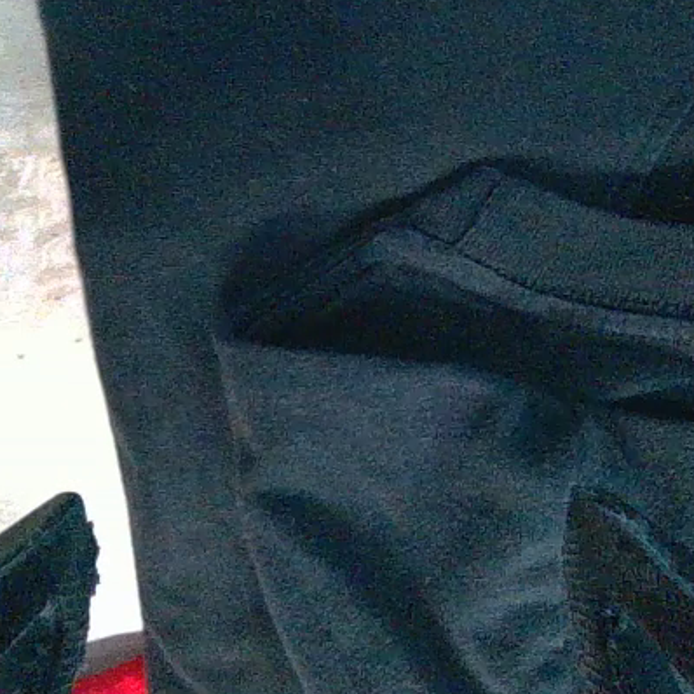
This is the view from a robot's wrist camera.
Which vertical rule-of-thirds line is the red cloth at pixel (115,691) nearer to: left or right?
left
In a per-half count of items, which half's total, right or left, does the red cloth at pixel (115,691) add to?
left
